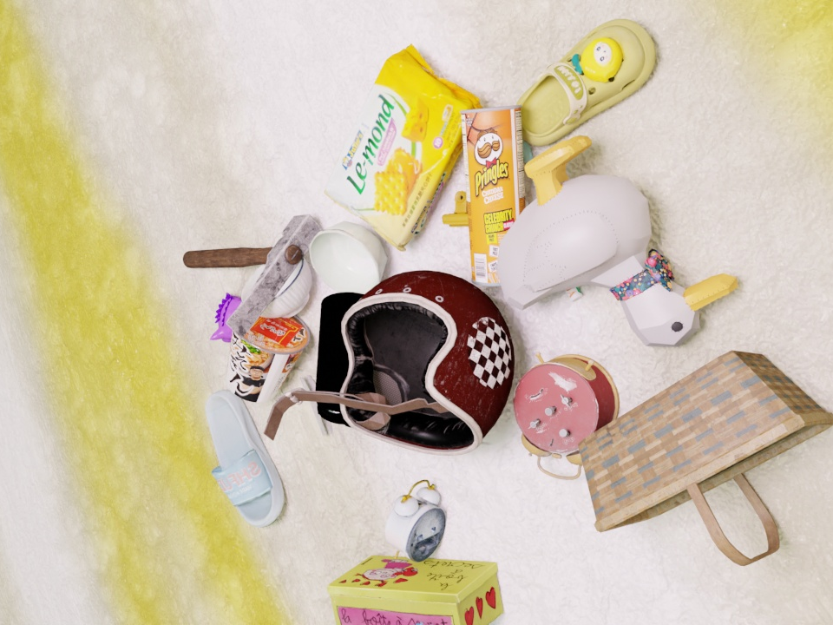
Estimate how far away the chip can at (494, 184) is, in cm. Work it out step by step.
Edges: (488, 108), (497, 285)
Real span parallel to the image plane ≈ 22.2 cm
Span in the image = √((497 − 488)² + (285 − 108)²) = 177 px
Focal length ≈ 800 px
Depth = focal length × real span / span in the image = 800 × 22.2 / 177 = 100.3 cm
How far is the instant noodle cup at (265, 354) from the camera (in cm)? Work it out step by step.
Edges: (261, 316), (261, 402)
Real span parallel to the image plane ≈ 13.6 cm
Span in the image = 402 − 316 = 86 px
Depth = focal length × real span / span in the image = 800 × 13.6 / 86 = 126.5 cm
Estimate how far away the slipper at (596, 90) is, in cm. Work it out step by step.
Edges: (523, 136), (650, 34)
Real span parallel to the image plane ≈ 19.4 cm
Span in the image = √((650 − 523)² + (136 − 34)²) = 163 px
Depth = focal length × real span / span in the image = 800 × 19.4 / 163 = 95.2 cm
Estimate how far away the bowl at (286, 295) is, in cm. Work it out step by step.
Edges: (242, 289), (312, 289)
Real span parallel to the image plane ≈ 10.9 cm
Span in the image = 312 − 242 = 70 px
Depth = focal length × real span / span in the image = 800 × 10.9 / 70 = 124.6 cm
